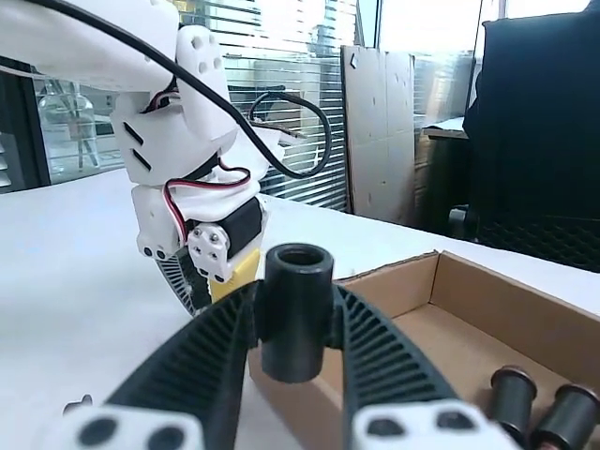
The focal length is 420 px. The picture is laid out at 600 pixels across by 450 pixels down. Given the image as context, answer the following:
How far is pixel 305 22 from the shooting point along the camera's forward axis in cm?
108.8

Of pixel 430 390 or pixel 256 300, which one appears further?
pixel 256 300

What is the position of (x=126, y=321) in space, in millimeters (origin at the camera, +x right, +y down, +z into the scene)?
(-121, 64, 281)

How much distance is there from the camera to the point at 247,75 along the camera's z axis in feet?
3.329

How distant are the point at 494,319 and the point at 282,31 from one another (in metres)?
0.966

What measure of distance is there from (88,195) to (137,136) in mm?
379

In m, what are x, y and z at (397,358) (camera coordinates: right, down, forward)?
(0.020, 0.030, 0.095)

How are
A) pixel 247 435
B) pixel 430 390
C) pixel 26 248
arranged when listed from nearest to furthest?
pixel 430 390 → pixel 247 435 → pixel 26 248

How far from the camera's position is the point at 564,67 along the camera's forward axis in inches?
22.90

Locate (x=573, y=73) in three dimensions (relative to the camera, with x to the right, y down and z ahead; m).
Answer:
(0.362, -0.207, 0.577)

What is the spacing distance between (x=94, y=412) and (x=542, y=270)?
0.392 m

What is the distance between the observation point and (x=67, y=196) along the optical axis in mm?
526

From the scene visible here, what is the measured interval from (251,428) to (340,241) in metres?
0.246

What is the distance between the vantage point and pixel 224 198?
21.8 cm

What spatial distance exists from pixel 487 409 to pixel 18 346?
10.42 inches

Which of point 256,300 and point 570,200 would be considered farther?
point 570,200

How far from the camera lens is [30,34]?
0.142m

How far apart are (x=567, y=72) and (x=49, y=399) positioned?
2.229 ft

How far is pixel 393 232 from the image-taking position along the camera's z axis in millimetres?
455

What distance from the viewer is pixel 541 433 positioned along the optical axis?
0.187m

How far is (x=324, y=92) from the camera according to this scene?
1.201 meters

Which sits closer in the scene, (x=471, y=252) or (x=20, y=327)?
(x=20, y=327)

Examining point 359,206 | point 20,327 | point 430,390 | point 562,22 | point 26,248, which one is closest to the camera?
point 430,390
